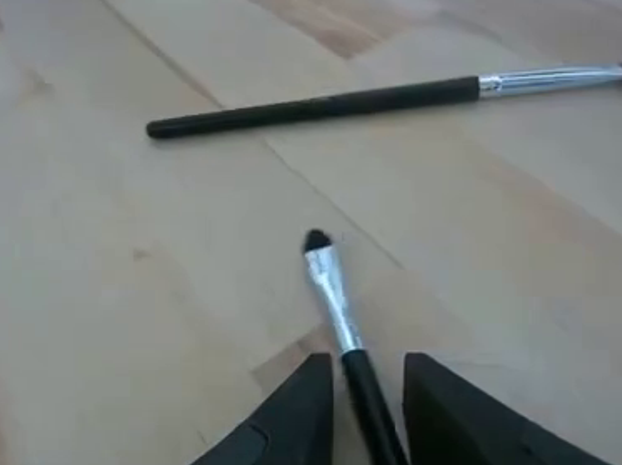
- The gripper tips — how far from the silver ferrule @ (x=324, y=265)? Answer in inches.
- 1.3 in
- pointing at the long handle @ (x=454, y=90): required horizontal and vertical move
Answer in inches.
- right: 1.1 in, up: 2.0 in
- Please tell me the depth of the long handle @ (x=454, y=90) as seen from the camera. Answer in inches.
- 6.2 in
